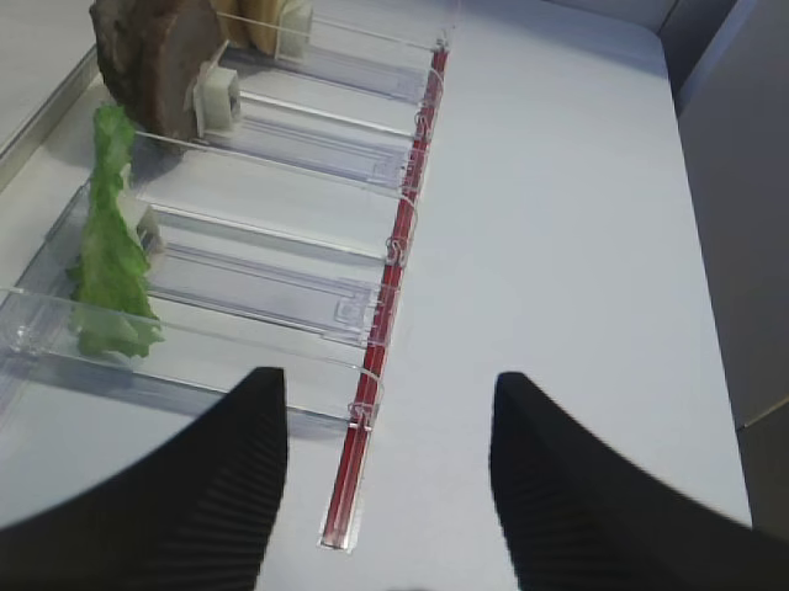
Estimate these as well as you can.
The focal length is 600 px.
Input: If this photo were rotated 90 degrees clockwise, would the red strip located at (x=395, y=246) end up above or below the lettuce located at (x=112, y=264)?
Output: Below
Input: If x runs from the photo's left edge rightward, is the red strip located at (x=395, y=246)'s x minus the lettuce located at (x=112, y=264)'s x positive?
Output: Yes
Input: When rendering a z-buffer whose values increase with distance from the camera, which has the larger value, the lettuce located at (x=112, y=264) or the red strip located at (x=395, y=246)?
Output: The red strip
